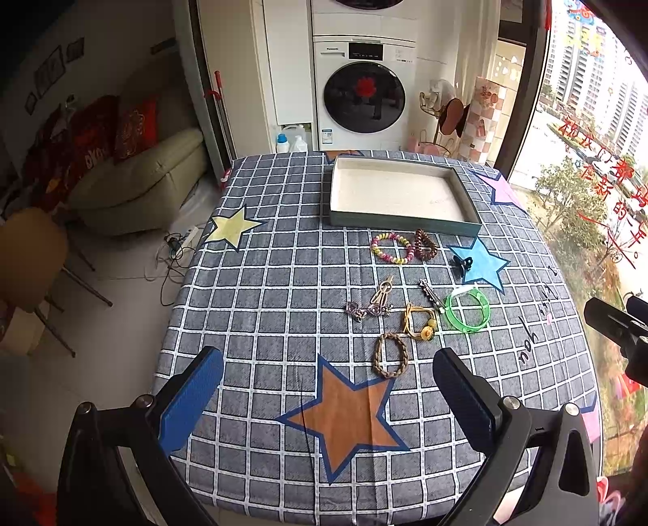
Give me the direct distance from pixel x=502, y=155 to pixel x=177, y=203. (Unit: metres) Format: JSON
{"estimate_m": 1.792}

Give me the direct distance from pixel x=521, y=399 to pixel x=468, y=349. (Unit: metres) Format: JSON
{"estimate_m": 0.125}

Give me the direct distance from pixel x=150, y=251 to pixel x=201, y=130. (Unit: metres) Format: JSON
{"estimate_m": 0.757}

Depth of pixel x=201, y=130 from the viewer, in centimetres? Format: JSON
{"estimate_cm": 110.5}

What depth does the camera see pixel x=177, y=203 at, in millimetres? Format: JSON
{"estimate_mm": 1068}

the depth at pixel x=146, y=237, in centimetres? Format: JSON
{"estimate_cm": 124.5}

